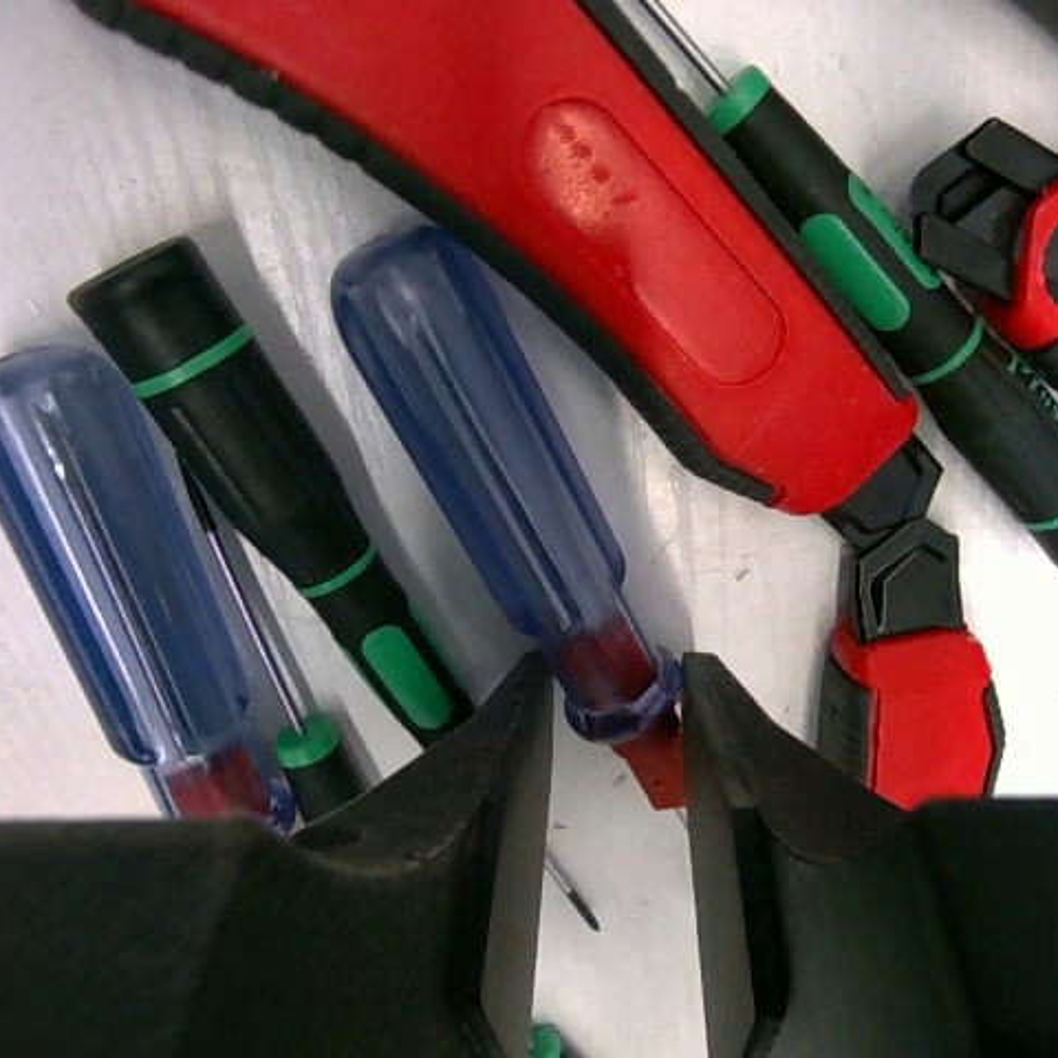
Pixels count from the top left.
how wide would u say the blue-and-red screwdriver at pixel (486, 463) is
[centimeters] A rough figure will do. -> To fit around the blue-and-red screwdriver at pixel (486, 463), the fingers should spread 2 cm.
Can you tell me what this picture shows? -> A dark two-jawed gripper is over a pale surface scattered with hand tools, including clear blue-handled screwdrivers, black-and-green screwdrivers and red-and-black tools.
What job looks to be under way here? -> The gripper seems to be picking up or handling a blue-handled screwdriver from among the tools.
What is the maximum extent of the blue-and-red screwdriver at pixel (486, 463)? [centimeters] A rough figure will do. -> From one end to the other, the blue-and-red screwdriver at pixel (486, 463) is roughly 8 cm.
